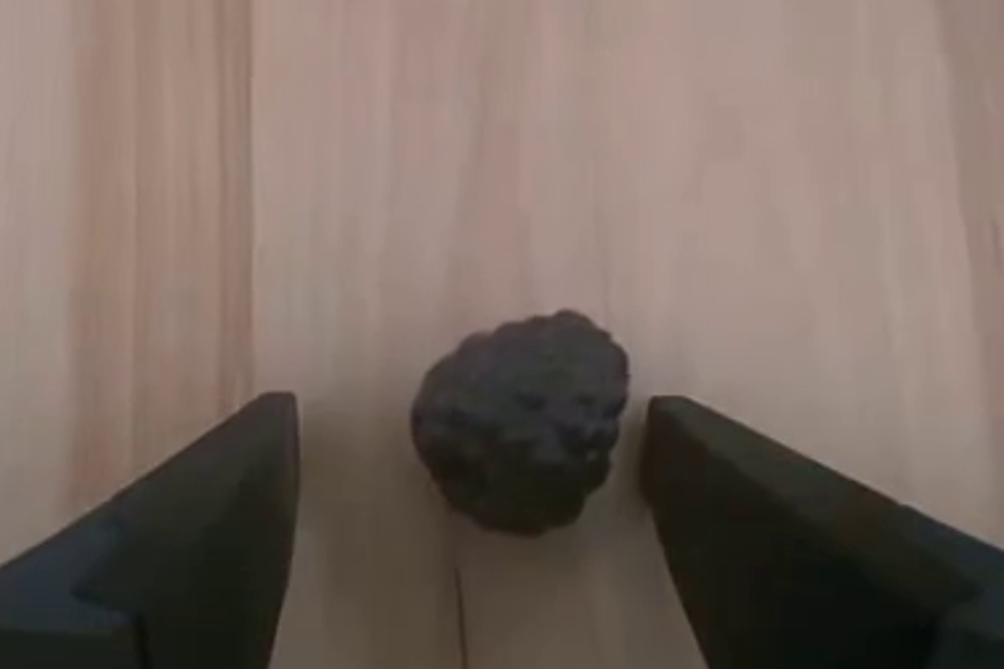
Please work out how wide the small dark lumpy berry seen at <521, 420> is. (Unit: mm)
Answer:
Around 22 millimeters
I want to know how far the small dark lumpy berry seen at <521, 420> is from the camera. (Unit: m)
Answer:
Around 0.091 meters
